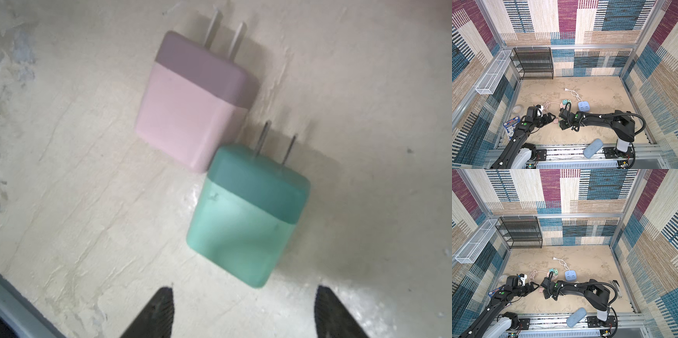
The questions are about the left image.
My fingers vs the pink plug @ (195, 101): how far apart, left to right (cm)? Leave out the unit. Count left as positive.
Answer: +1.8
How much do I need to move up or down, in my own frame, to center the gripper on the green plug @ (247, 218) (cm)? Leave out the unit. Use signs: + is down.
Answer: -2.1
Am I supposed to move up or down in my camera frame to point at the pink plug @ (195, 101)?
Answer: up
